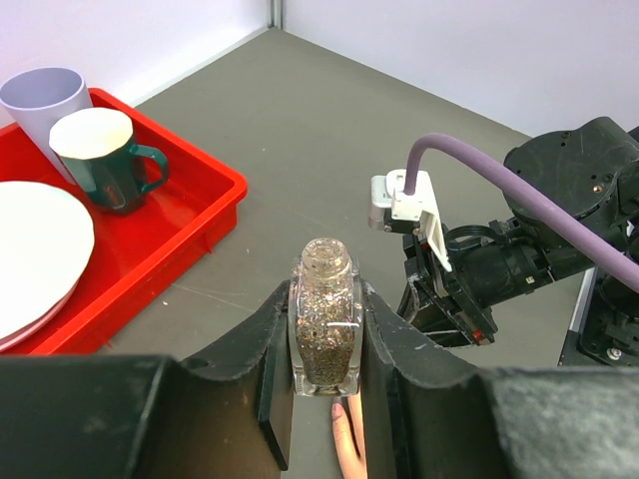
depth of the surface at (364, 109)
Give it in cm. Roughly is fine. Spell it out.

Sixty-nine centimetres.

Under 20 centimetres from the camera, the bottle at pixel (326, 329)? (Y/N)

Y.

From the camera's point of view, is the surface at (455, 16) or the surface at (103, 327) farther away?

The surface at (455, 16).

